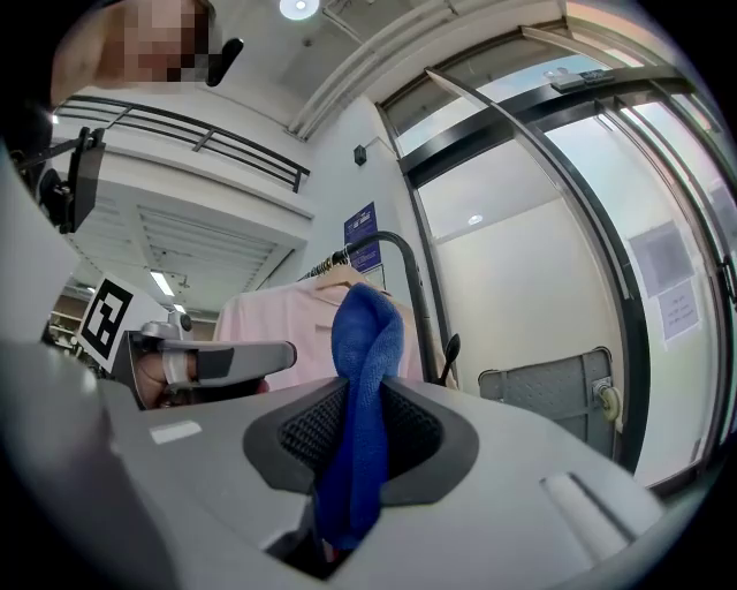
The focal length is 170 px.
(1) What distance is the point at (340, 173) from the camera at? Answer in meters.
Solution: 1.47 m
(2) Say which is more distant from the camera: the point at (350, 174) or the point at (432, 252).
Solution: the point at (350, 174)
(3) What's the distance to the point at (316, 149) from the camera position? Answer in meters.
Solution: 2.24 m
